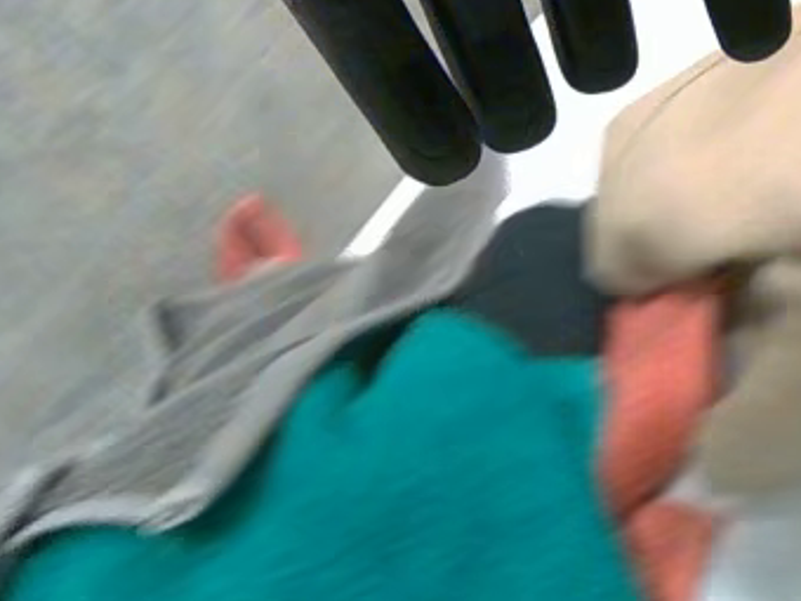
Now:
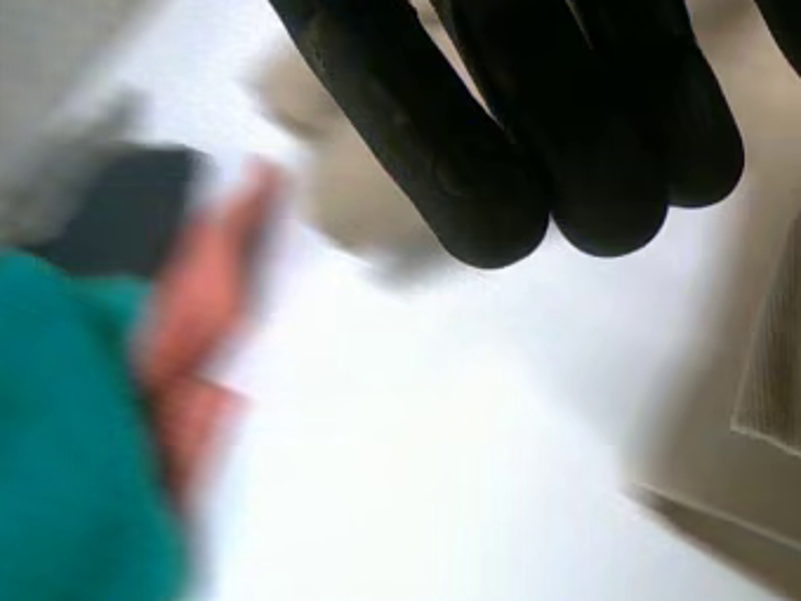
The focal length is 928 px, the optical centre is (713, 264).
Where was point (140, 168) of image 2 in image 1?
[562, 224]
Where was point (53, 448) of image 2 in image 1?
[540, 579]
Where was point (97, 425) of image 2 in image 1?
[581, 550]
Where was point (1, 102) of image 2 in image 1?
[362, 144]
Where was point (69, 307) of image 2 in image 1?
[529, 391]
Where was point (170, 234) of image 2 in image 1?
[598, 303]
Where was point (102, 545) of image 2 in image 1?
out of view
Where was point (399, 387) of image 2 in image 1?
out of view
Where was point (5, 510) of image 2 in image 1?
out of view
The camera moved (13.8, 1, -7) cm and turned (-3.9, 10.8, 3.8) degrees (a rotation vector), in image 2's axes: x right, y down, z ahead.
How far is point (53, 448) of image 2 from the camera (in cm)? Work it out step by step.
Match in image 1: (540, 579)
Lens distortion: too large to triangulate
Estimated depth ≈ 31.4 cm
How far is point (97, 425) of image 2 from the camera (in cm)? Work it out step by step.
Match in image 1: (581, 550)
Lens distortion: small
Without the rotation = (581, 550) rotated by (3.9, -10.8, -3.8) degrees = (418, 507)
Shift in x = 418 − 97 = 321 px
Pixels from centre = 418 − 713 = -295 px
Depth = (focal length × move right − pixels from centre × move ahead) ÷ shift = (928 × 13.8 − (-295) × (-7)) ÷ 321 = (12806.4 − 2065) ÷ 321 = 10741.4 ÷ 321 = 33.5 cm
